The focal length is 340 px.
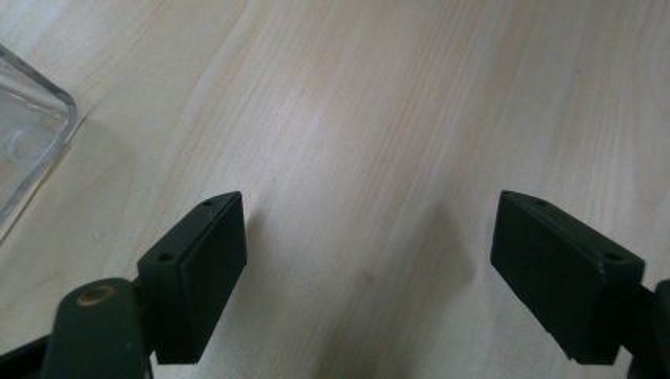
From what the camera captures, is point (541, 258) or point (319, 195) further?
point (319, 195)

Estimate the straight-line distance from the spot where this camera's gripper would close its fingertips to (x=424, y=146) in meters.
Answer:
0.03

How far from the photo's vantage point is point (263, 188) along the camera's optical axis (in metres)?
0.11

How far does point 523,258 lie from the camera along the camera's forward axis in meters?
0.08

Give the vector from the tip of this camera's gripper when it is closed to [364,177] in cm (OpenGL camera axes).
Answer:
(0.0, 1.1, -0.2)

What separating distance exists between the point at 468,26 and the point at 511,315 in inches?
4.15

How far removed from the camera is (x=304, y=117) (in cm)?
12.0

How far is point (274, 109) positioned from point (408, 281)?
73 millimetres

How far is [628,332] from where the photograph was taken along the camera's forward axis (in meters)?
0.06

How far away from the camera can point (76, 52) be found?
122 mm

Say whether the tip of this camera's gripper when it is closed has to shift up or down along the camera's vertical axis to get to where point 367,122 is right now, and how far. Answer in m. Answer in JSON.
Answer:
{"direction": "up", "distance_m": 0.031}

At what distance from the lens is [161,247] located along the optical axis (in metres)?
0.06

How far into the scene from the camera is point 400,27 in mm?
130

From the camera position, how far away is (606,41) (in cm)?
13.2

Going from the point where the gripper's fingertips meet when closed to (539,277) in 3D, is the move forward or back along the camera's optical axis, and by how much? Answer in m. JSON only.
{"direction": "back", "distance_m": 0.036}

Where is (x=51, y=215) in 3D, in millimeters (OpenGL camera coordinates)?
(-91, -8, -109)

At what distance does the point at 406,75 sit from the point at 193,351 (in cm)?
10.9

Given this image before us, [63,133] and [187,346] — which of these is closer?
[187,346]

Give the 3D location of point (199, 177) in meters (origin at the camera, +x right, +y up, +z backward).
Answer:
(-0.045, 0.004, -0.113)

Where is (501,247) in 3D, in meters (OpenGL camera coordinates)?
(0.044, -0.015, -0.090)

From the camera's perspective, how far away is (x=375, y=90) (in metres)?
0.12

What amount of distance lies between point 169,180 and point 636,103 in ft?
0.55

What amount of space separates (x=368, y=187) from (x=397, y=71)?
0.04 metres

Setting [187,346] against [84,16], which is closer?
[187,346]

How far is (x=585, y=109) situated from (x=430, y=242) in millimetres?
78
